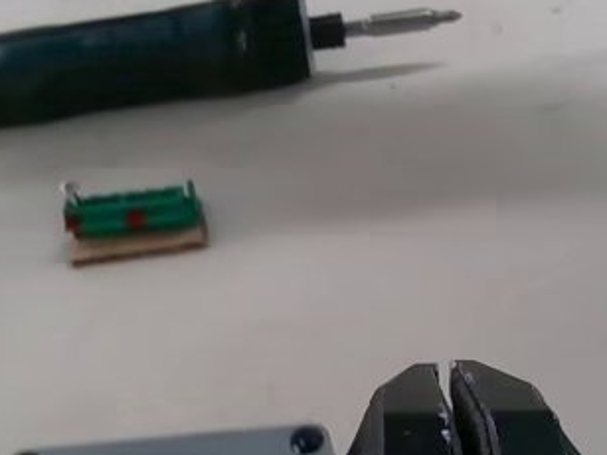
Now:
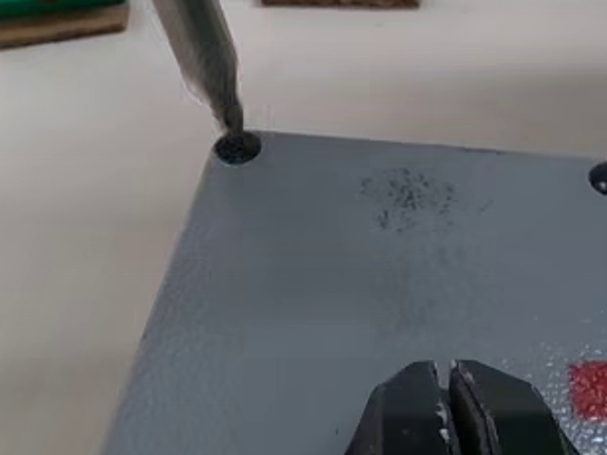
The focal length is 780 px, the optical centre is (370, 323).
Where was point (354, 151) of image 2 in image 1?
[116, 447]
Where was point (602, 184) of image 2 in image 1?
[300, 442]
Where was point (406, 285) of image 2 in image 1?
out of view
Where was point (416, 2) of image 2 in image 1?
[203, 244]
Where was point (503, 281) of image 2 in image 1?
out of view
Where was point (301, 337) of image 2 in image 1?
out of view
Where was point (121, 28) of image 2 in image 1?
out of view
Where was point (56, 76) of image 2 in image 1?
out of view
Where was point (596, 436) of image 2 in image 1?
out of view
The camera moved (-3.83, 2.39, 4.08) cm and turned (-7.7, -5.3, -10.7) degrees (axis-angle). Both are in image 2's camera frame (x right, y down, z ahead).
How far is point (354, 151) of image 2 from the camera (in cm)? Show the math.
Same point in image 1: (116, 447)
Lens distortion: small
With the camera's turn undone = (116, 447) rotated by (7.7, 5.3, 10.7) degrees = (187, 299)
Shift in x = 187 - 354 = -167 px
Pixels from centre = 187 - 370 = -183 px
Depth = (focal length * move right - pixels from centre * move ahead) / shift = (780 * (-3.83) - (-183) * 4.08) / (-167) = (-2987.4 - (-746.64)) / (-167) = -2240.76 / (-167) = 13.4 cm
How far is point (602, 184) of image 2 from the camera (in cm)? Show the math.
Same point in image 1: (300, 442)
Lens distortion: small
With the camera's turn undone = (300, 442) rotated by (7.7, 5.3, 10.7) degrees = (362, 328)
Shift in x = 362 - 602 = -240 px
Pixels from centre = 362 - 370 = -8 px
Depth = (focal length * move right - pixels from centre * move ahead) / shift = (780 * (-3.83) - (-8) * 4.08) / (-240) = (-2987.4 - (-32.64)) / (-240) = -2954.76 / (-240) = 12.3 cm
